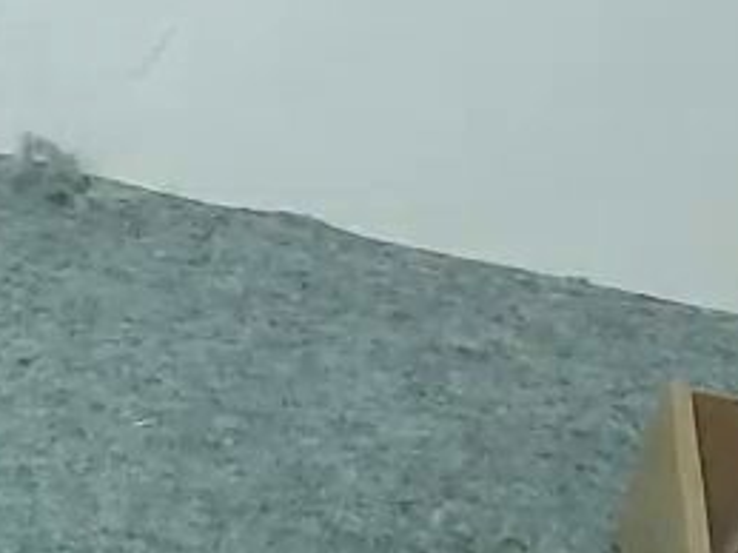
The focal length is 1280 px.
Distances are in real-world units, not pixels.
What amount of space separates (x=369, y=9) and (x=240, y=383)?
0.170 metres

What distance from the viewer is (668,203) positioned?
1.847 feet

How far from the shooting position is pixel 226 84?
1.866 feet

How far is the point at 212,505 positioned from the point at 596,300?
20.8cm

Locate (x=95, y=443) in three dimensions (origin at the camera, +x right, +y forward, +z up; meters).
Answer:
(-0.094, 0.431, -0.057)

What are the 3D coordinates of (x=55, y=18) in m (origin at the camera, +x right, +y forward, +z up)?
(-0.138, 0.569, 0.113)

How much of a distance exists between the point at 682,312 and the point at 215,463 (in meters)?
0.224

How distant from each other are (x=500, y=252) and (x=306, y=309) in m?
0.113

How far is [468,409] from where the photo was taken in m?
0.482

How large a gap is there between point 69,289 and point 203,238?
0.223ft

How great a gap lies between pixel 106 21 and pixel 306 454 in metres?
0.230

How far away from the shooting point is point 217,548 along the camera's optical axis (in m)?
0.400

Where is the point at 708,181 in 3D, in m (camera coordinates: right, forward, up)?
(0.141, 0.555, 0.039)

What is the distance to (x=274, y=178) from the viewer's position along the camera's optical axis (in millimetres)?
588

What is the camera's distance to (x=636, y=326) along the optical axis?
21.19 inches

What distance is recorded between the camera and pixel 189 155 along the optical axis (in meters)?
0.590

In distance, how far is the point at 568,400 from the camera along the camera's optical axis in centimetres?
49.4

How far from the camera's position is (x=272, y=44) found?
55.6 centimetres
